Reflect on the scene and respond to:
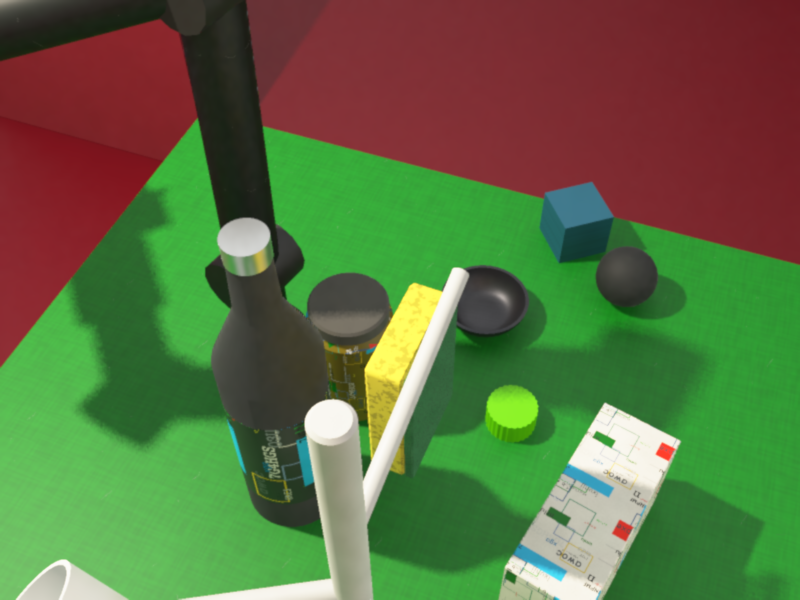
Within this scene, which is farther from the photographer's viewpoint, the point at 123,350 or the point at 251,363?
the point at 123,350

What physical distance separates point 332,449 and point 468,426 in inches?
17.59

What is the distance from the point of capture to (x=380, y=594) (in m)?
0.707

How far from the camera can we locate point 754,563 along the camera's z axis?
2.362 feet

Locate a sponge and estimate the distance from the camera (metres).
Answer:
(395, 374), 0.504 metres

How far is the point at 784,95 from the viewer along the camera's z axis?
90.96 inches

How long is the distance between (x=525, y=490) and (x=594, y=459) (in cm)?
10.9

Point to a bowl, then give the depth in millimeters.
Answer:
(491, 302), 879 millimeters

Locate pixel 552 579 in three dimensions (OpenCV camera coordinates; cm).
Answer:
(10.0, 18.4, 61.1)

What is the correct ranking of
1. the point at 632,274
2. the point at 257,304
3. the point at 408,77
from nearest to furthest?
1. the point at 257,304
2. the point at 632,274
3. the point at 408,77

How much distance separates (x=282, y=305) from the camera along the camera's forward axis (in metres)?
0.578

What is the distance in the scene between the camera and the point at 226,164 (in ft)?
2.090

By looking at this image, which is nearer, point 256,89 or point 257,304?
point 257,304

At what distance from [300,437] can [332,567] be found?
0.188 m

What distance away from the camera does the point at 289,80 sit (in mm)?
2366

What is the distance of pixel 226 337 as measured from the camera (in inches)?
23.21

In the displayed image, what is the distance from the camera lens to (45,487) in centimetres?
76.7

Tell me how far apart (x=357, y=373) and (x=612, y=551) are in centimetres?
23.9

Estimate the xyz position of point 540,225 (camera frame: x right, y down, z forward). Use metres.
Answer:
(0.142, -0.075, 0.939)
